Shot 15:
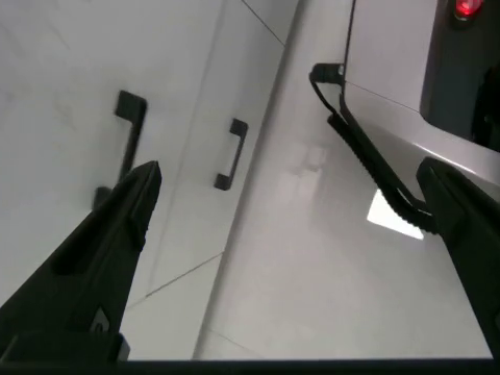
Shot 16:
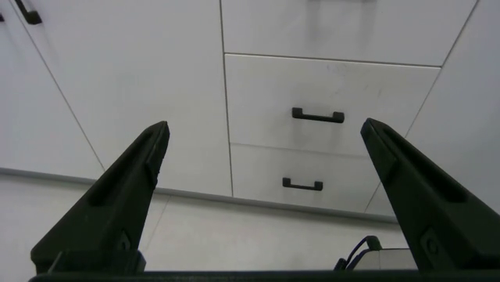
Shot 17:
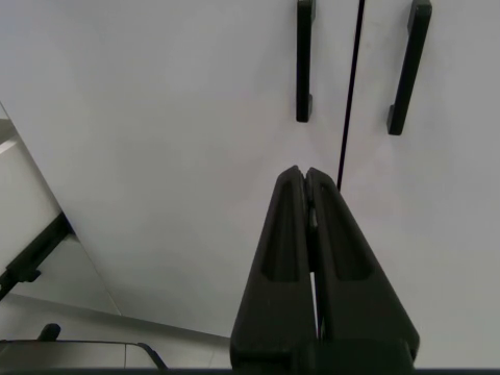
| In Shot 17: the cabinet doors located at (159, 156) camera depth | 15.5 inches |
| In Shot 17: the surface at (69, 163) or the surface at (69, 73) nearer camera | the surface at (69, 73) |
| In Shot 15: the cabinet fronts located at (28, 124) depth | 8.5 inches |
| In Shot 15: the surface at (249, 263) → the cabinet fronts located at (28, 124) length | 21.3 inches |
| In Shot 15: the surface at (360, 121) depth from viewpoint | 16.3 inches |
